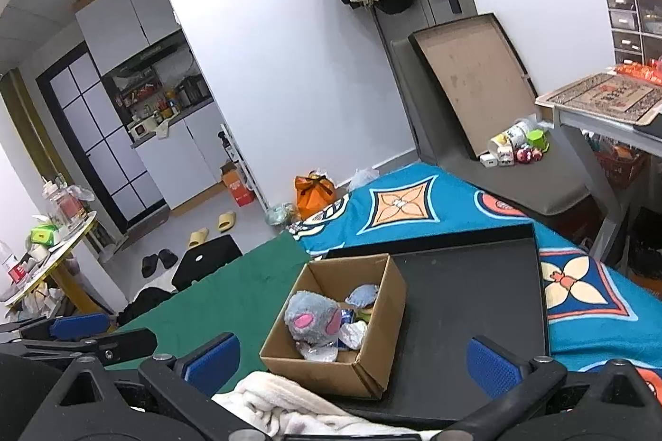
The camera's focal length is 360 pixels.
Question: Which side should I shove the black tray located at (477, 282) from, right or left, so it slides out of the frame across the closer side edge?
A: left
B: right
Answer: A

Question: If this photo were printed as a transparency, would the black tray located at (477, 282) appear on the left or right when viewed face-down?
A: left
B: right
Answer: A

